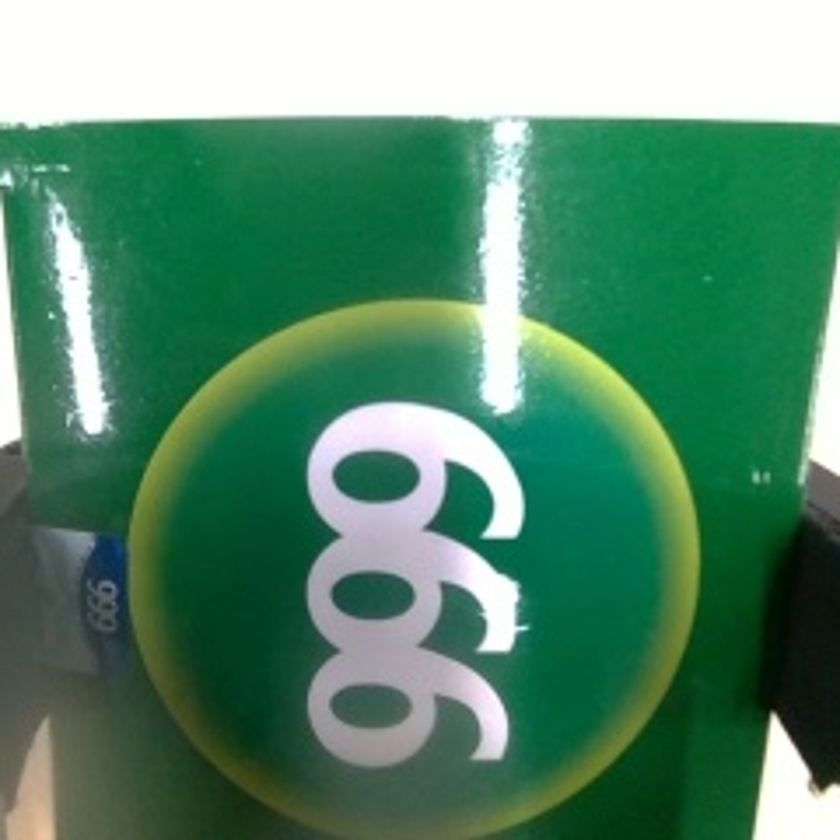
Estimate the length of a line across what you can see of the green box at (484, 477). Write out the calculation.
True span ≈ 7.5 cm
Opposite edges: (31, 475), (804, 480)
Span in the image = √((804 - 31)² + (480 - 475)²) = 773 px
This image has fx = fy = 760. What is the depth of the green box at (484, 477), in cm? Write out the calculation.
Distance from the camera = focal length × true span / span in the image = 760 × 7.5 / 773 = 7.4 cm
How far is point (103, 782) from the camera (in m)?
0.08
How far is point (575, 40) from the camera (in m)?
0.29
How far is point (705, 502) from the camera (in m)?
0.07
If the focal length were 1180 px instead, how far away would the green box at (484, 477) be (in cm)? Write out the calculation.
Distance from the camera = focal length × true span / span in the image = 1180 × 7.5 / 773 = 11.4 cm
